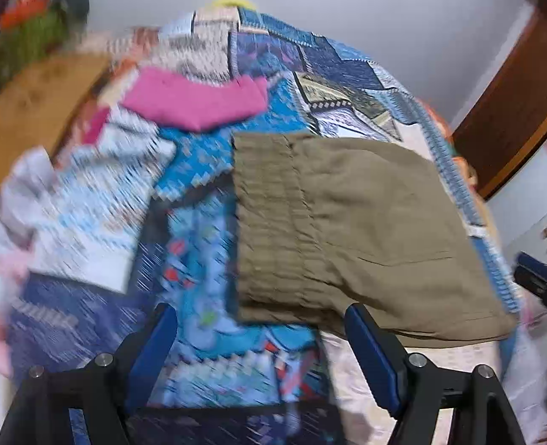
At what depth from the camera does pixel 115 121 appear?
0.31m

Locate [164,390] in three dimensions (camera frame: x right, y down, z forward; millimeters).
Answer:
(-68, 104, 127)

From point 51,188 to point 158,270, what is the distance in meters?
0.16

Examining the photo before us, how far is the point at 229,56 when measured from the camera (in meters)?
0.55

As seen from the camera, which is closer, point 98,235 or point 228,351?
point 228,351

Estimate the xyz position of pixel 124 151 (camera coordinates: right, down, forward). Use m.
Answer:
(-0.181, -0.090, 0.273)

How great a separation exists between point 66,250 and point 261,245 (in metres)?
0.19

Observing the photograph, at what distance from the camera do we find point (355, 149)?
10.16 inches

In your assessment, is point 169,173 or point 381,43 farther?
point 381,43

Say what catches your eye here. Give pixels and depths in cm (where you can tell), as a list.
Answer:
- olive pants [348,237]: 17.7 cm
- patchwork bedspread [200,271]: 19.3 cm
- brown door [522,106]
- pink garment [196,101]: 39.9 cm
- wooden board [22,118]

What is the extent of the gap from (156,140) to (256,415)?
357 millimetres

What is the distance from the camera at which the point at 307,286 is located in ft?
0.48

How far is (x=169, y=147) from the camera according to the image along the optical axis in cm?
34.3

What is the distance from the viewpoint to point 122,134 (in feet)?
1.00

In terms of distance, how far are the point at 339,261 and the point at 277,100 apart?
32.6 cm

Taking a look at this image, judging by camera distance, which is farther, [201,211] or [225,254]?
[201,211]

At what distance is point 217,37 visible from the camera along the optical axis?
0.54 m

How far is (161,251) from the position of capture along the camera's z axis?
0.758 feet
